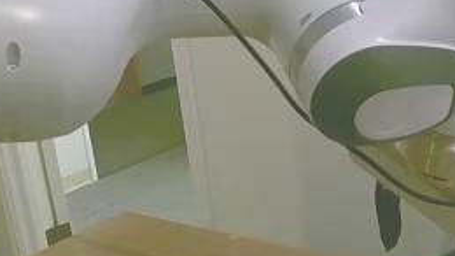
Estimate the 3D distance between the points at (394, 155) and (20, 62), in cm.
37.0
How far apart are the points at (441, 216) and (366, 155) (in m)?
0.092
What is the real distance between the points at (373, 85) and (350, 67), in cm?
1.8
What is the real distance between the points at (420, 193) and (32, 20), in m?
0.385
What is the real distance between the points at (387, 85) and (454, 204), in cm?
18.7
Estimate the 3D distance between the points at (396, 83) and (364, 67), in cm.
2.3
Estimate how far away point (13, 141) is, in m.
0.406
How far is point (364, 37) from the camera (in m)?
0.451
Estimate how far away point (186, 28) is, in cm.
51.9
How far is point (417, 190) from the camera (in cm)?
61.4
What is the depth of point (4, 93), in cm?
37.0
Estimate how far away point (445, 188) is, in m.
0.586
